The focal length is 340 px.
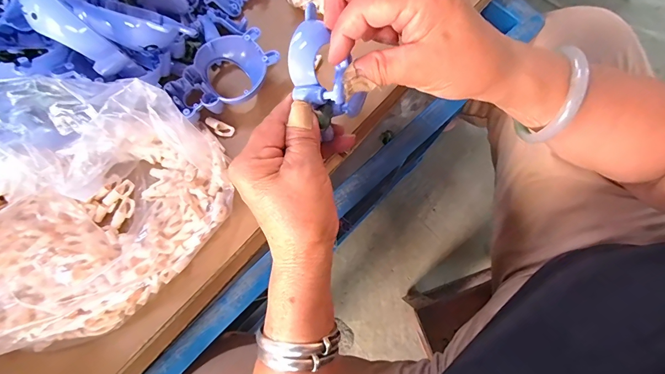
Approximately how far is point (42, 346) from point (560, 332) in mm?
352

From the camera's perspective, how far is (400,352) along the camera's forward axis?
65.7cm

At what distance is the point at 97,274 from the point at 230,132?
145 mm

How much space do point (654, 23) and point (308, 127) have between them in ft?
2.015

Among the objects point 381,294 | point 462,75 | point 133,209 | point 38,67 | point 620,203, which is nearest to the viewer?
point 462,75

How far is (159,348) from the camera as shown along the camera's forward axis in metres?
0.270

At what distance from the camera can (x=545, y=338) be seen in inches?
8.49

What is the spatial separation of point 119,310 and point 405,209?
0.570 m

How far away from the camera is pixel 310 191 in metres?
0.201

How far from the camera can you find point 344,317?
681mm

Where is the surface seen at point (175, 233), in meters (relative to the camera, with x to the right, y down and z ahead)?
(-0.124, 0.037, 0.268)

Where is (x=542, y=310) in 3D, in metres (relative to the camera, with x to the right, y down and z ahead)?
(0.143, 0.084, 0.231)

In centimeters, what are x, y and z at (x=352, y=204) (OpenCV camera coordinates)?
(1.8, 1.6, 30.3)

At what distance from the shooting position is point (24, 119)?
0.681ft

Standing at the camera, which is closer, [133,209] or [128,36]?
[128,36]

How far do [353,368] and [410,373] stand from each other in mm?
83

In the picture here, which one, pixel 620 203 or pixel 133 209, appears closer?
pixel 133 209

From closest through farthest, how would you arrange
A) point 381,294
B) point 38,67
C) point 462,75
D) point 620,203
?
point 462,75, point 38,67, point 620,203, point 381,294

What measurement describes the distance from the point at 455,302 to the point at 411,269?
0.247 metres

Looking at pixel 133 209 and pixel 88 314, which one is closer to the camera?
pixel 88 314

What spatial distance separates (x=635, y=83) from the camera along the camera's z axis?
0.242 meters

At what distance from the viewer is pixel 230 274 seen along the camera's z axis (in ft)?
0.934

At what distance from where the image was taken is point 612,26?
1.025 feet
